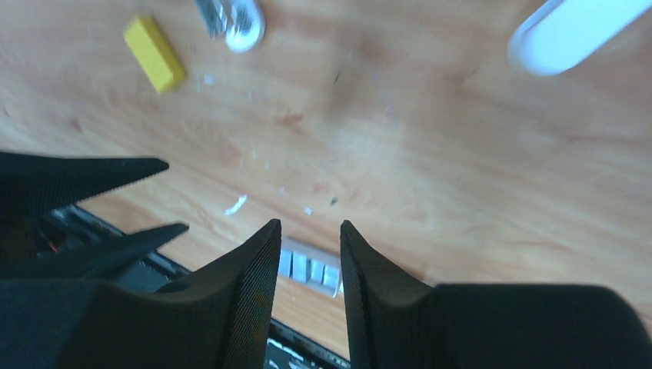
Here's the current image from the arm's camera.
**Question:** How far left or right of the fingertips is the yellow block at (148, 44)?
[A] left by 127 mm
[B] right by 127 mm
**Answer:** A

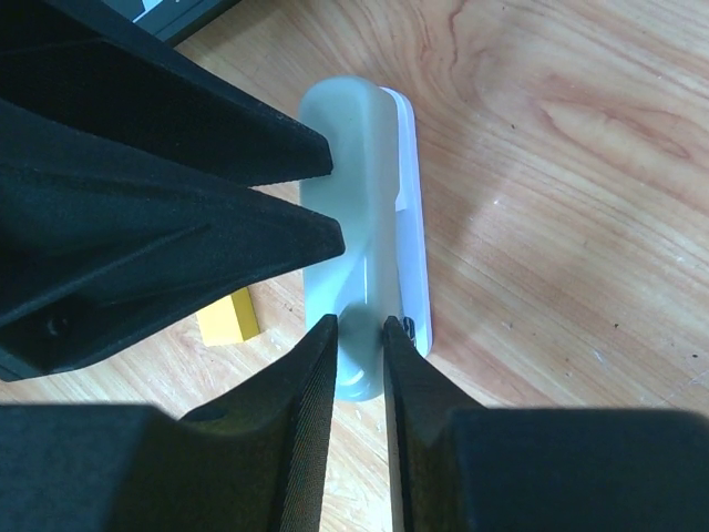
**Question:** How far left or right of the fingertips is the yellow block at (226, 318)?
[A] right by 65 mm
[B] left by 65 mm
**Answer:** B

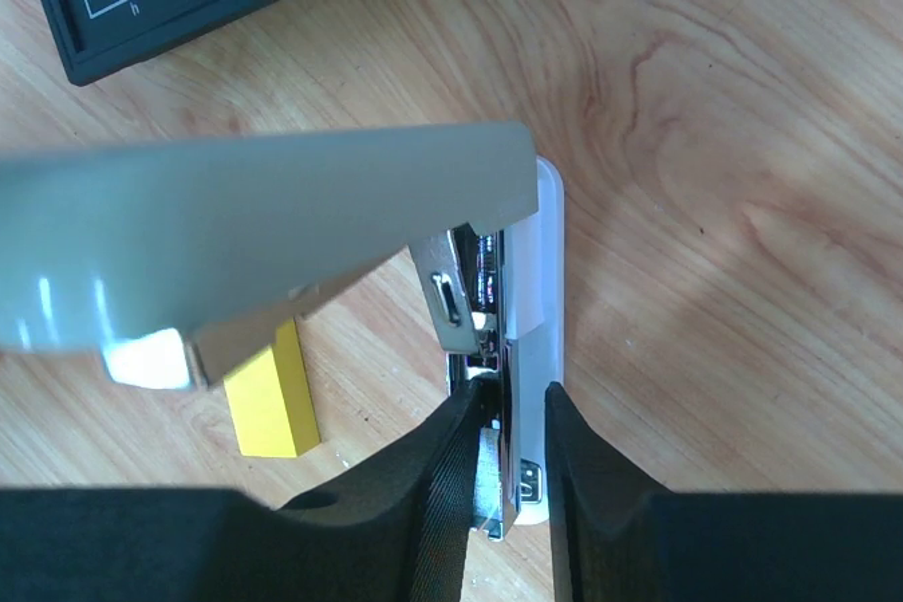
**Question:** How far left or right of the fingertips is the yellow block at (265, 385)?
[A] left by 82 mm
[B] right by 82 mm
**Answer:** A

